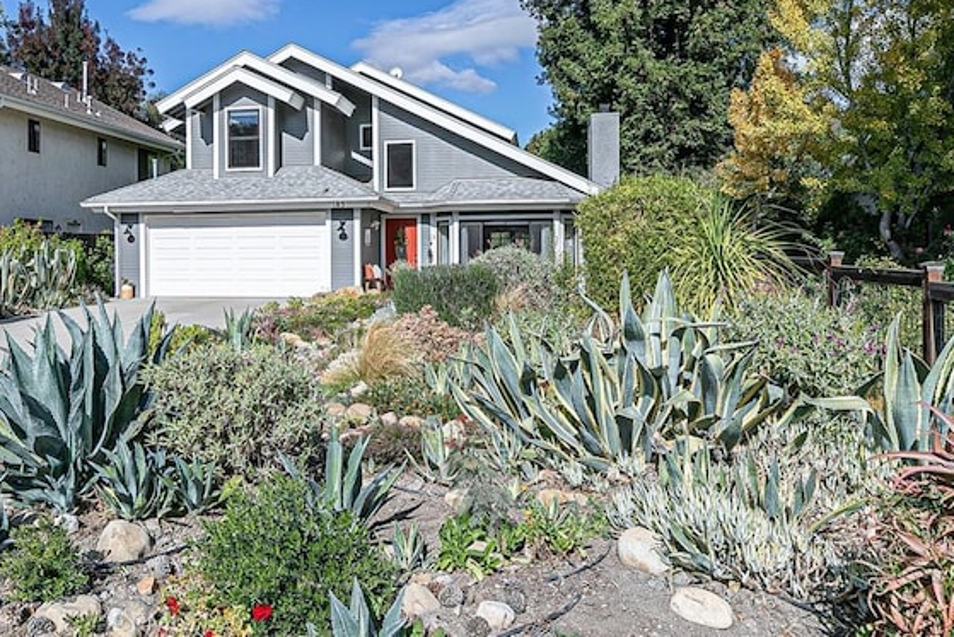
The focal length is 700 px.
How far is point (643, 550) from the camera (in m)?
3.20
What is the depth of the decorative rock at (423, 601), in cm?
291.0
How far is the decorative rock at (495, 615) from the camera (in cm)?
281.4
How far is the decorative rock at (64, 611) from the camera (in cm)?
293.8
